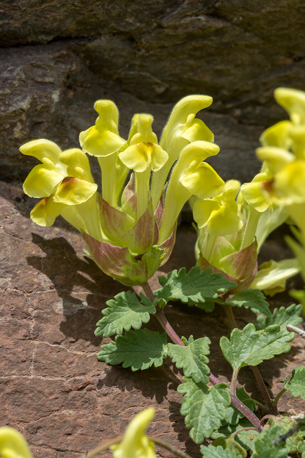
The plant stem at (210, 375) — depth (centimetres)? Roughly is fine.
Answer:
That's 14 cm.
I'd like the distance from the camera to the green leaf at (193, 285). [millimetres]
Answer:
Approximately 148 mm.
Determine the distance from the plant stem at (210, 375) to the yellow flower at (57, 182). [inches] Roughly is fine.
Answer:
Roughly 2 in.
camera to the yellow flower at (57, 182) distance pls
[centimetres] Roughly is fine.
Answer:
Approximately 15 cm.
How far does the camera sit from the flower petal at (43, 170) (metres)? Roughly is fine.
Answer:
Close to 0.15 m.
